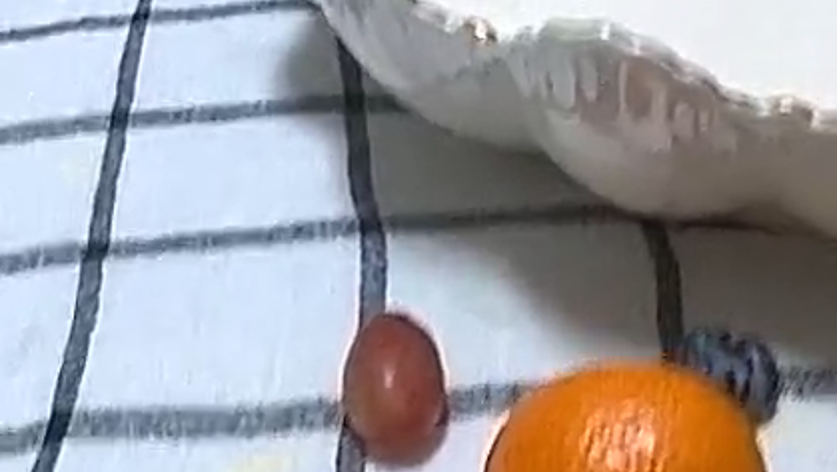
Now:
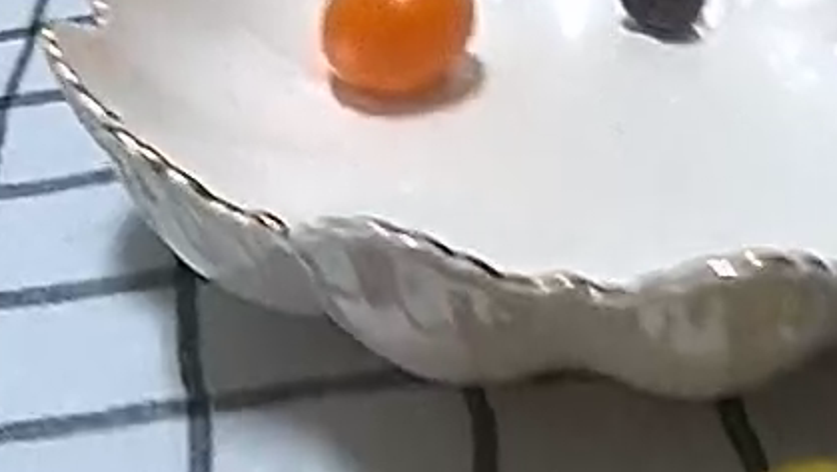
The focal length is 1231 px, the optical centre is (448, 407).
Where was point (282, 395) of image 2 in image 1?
[456, 221]
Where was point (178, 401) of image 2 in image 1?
[349, 220]
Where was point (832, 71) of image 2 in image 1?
out of view
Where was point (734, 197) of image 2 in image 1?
out of view
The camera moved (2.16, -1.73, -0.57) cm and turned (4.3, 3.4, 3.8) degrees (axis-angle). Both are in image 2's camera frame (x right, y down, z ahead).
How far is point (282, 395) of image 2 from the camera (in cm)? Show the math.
Match in image 1: (456, 221)
Lens distortion: small
Without the rotation = (456, 221) rotated by (-4.3, -3.4, -3.8) degrees = (374, 317)
Shift in x = 374 - 282 = 92 px
Pixels from centre = 374 - 448 = -74 px
Depth = (focal length * move right - pixels from centre * move ahead) / shift = (1231 * 2.16 - (-74) * (-0.57)) / 92 = (2658.96 - 42.18) / 92 = 2616.78 / 92 = 28.4 cm
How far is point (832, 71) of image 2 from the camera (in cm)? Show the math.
Match in image 1: out of view, so can't triangulate
Estimated depth: about 35.2 cm
